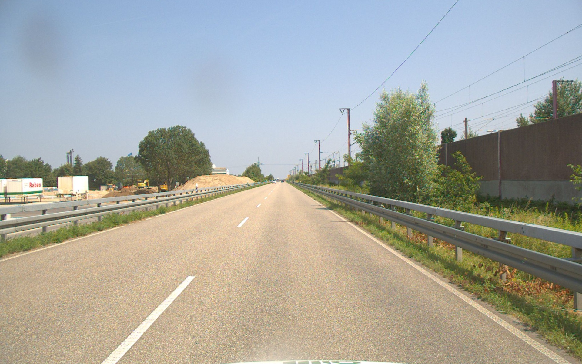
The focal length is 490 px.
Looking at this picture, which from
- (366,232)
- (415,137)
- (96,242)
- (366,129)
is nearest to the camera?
(96,242)

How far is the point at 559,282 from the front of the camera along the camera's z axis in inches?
244

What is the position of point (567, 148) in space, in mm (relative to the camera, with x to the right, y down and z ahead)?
(9877, -1062, 17756)

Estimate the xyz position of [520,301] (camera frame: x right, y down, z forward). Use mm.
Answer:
(2760, 1428, 6001)

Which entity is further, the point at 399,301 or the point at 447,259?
the point at 447,259

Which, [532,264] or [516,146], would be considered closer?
[532,264]

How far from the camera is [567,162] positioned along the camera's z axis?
58.4 ft

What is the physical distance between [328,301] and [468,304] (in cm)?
173

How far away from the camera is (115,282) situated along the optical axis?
7.19m

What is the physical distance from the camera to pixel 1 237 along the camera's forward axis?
1006 centimetres

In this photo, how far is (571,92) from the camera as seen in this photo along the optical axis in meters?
71.4

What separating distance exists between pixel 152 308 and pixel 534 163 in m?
18.5

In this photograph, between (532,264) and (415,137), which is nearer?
(532,264)

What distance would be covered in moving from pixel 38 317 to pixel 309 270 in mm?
4193

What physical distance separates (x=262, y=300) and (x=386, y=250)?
16.4 ft

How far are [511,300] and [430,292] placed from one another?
3.48ft

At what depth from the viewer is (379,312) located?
18.6 feet

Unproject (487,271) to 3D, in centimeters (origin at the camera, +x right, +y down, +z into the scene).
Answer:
(332, 153, 848)

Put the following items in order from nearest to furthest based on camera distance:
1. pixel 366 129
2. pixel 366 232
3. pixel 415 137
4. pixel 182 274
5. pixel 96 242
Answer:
pixel 182 274 < pixel 96 242 < pixel 366 232 < pixel 415 137 < pixel 366 129

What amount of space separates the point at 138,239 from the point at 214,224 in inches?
170

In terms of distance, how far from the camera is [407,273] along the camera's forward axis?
317 inches

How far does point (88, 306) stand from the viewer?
19.2 ft

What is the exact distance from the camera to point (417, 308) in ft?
19.5
